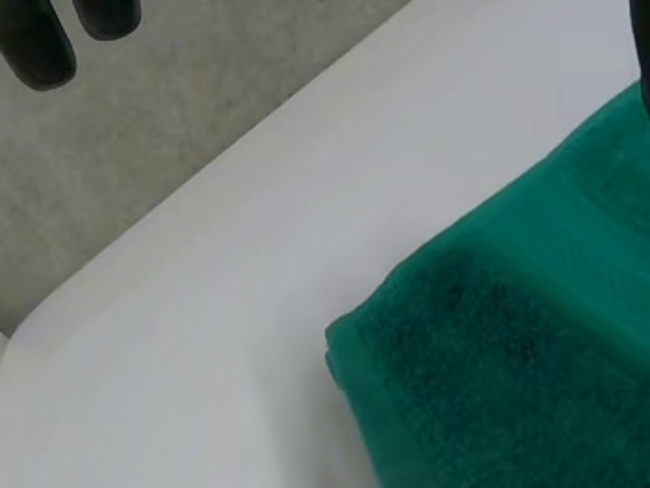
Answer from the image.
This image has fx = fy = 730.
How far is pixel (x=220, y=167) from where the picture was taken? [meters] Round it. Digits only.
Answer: 0.62
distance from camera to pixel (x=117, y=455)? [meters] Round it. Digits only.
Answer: 0.35
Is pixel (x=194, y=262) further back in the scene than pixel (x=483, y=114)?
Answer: yes
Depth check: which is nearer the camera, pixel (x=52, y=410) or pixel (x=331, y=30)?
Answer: pixel (x=52, y=410)
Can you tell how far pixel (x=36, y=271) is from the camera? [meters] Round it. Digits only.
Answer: 0.66
